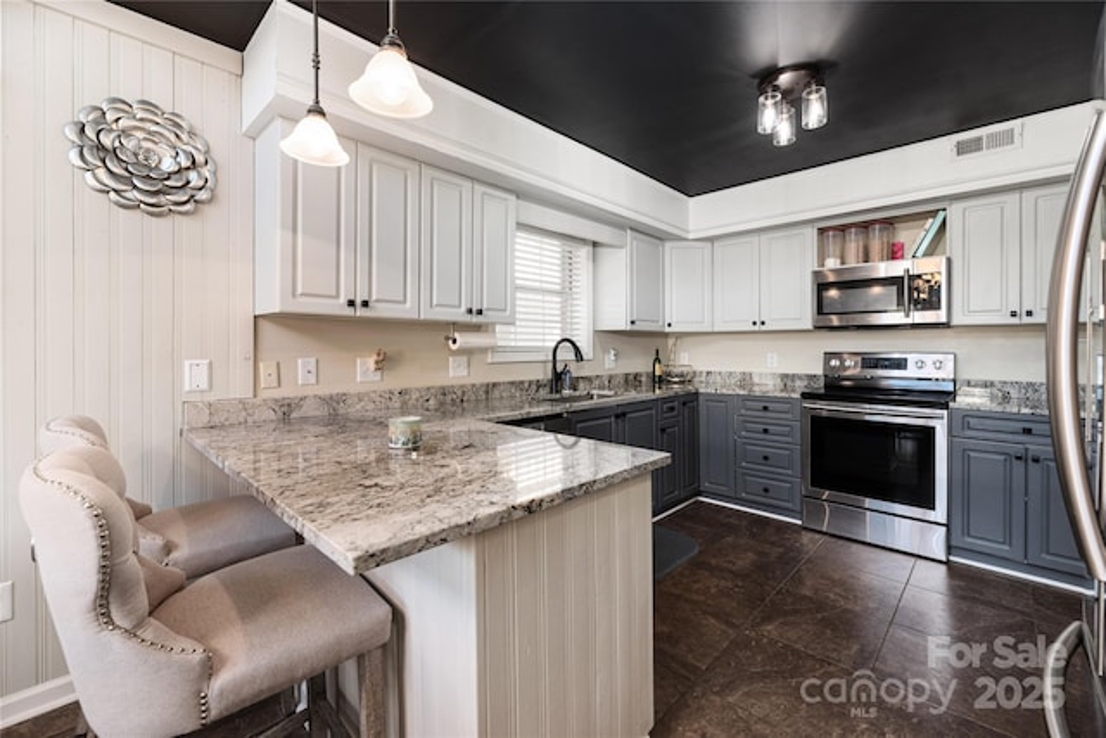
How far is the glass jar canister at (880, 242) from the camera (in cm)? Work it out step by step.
Edge pixels: (880, 222), (879, 262)
Actual span ≈ 28.0 cm
Span in pixels = √((880 − 879)² + (262 − 222)²) = 40 px
Focal length ≈ 480 px
Distance = focal length × actual span / span in pixels = 480 × 28.0 / 40 = 336.0 cm
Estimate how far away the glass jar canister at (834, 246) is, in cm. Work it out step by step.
Edge pixels: (833, 228), (833, 267)
Actual span ≈ 29.2 cm
Span in pixels = 267 − 228 = 39 px
Distance = focal length × actual span / span in pixels = 480 × 29.2 / 39 = 359.4 cm
